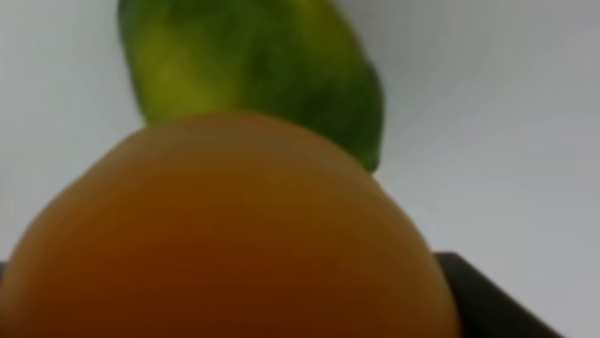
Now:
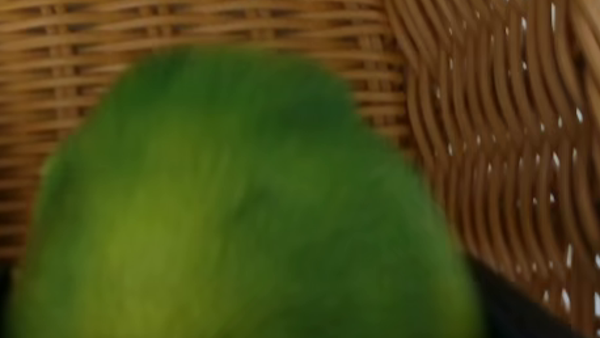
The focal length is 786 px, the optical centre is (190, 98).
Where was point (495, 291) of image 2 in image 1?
on the gripper
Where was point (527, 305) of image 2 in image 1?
on the gripper
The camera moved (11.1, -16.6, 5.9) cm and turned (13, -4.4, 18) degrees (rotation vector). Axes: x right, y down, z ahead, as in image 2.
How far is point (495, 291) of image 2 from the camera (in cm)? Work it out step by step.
Same point in image 1: it moves with the camera, so can't triangulate
Depth by eye ≈ 11.4 cm
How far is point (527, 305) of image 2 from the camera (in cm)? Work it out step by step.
Same point in image 1: it moves with the camera, so can't triangulate
Depth by eye ≈ 10.8 cm
